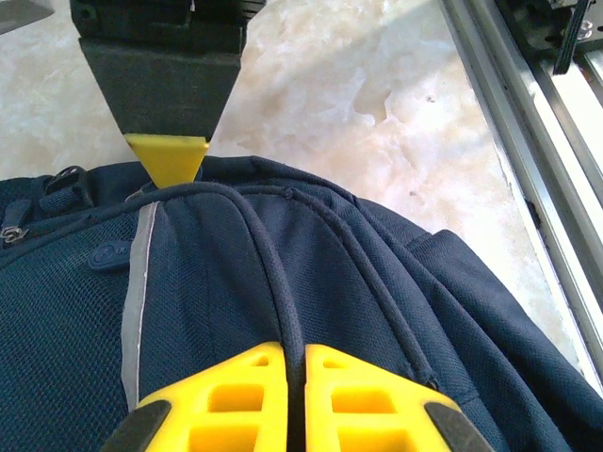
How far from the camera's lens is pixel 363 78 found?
0.294 m

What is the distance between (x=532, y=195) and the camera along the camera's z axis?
22.8 centimetres

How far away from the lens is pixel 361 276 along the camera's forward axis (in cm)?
12.9

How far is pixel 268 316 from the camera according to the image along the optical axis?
11.0 centimetres

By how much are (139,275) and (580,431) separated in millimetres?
153

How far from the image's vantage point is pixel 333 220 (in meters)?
0.149

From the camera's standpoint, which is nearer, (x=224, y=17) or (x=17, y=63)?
(x=224, y=17)

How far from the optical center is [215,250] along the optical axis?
0.133m

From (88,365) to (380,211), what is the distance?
0.441ft

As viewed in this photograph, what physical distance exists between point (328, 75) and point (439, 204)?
145mm

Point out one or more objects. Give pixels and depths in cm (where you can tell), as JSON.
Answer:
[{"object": "student bag", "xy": [396, 311], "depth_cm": 11.7}, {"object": "piping cord", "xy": [270, 264]}]

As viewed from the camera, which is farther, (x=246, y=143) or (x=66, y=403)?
(x=246, y=143)

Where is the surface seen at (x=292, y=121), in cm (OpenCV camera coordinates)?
(-0.2, -8.3, 28.7)

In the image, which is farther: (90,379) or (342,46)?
(342,46)

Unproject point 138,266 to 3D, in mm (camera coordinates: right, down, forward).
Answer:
(-56, 13, 133)

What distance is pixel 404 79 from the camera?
285 mm

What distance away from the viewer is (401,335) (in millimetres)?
111

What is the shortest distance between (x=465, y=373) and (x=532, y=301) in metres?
0.106
